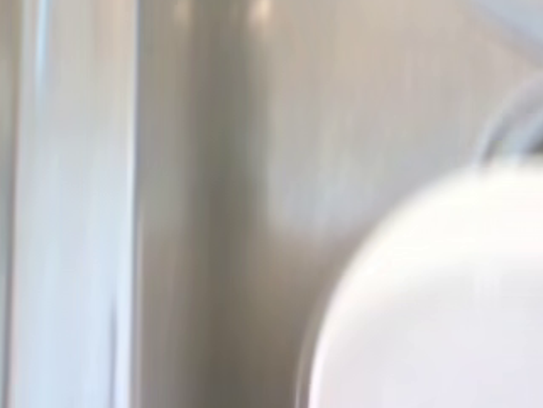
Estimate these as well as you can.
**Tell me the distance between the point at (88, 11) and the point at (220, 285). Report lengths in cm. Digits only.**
19.1

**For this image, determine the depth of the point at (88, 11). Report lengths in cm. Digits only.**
24.3

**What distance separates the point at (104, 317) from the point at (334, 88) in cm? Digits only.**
21.7

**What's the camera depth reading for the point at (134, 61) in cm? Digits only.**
24.4

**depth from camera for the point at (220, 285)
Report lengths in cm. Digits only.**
41.6

